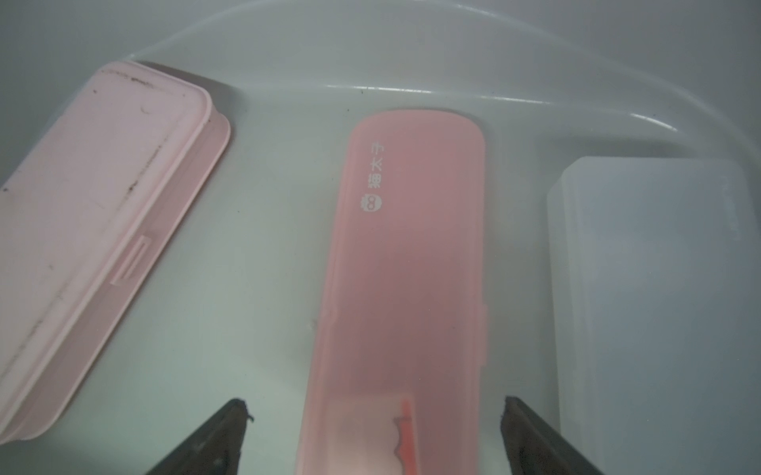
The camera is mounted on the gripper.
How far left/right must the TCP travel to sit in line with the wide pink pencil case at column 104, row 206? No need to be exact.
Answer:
left 146 mm
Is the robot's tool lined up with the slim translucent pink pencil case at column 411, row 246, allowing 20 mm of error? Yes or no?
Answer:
no
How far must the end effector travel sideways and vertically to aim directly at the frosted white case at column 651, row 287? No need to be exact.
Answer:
right 124 mm; up 20 mm
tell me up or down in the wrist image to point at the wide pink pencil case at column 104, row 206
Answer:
up
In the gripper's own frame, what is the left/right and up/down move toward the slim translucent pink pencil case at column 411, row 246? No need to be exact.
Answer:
right 17 mm; up 28 mm
